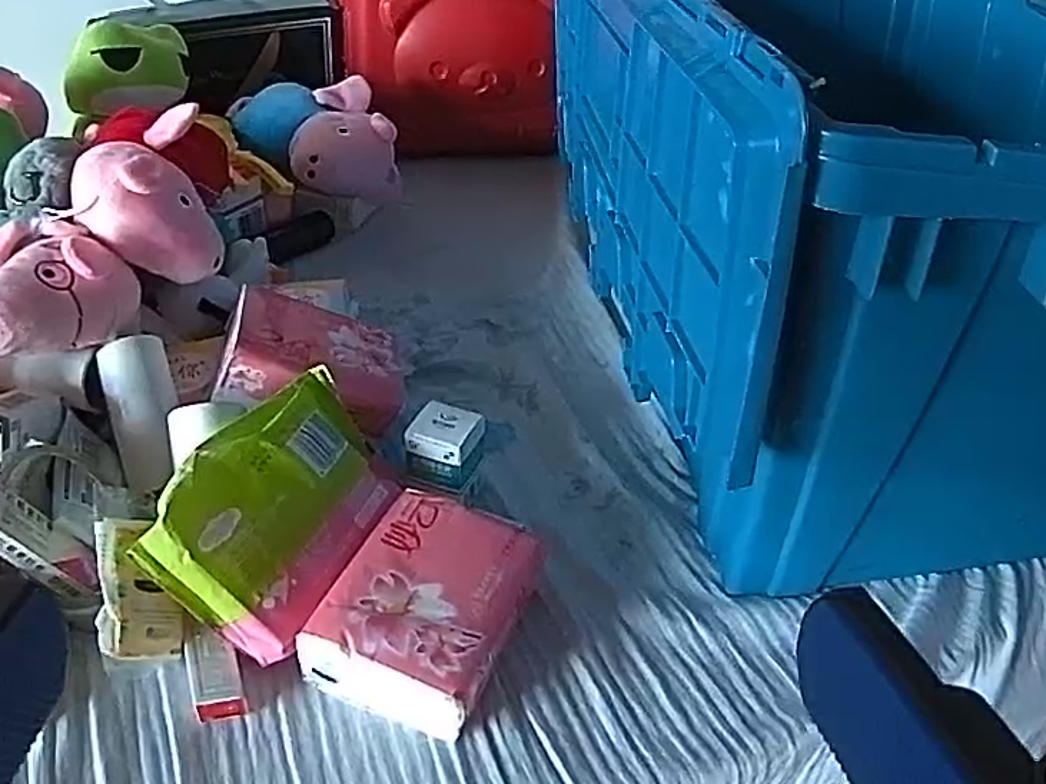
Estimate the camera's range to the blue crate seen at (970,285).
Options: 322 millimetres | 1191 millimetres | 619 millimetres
322 millimetres
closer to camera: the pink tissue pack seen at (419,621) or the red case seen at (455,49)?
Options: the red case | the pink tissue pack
the pink tissue pack
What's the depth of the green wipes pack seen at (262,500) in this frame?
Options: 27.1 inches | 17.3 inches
17.3 inches
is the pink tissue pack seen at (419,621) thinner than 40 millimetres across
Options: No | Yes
No
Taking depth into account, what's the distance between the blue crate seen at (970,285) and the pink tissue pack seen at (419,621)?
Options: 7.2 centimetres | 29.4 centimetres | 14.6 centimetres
29.4 centimetres
